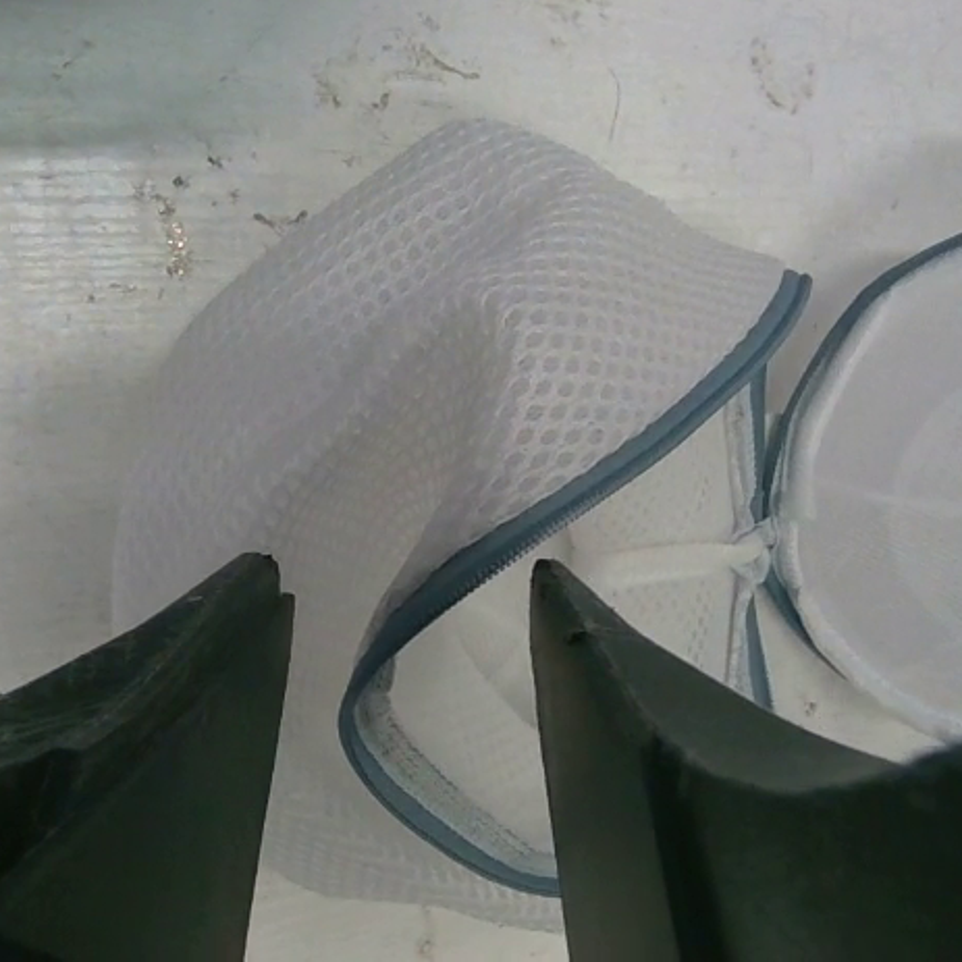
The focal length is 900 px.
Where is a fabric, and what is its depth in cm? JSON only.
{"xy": [495, 339], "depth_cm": 14.4}
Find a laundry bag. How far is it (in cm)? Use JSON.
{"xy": [453, 399], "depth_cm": 14.7}
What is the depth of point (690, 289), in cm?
16.6
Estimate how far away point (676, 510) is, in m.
0.249
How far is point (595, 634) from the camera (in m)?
0.105
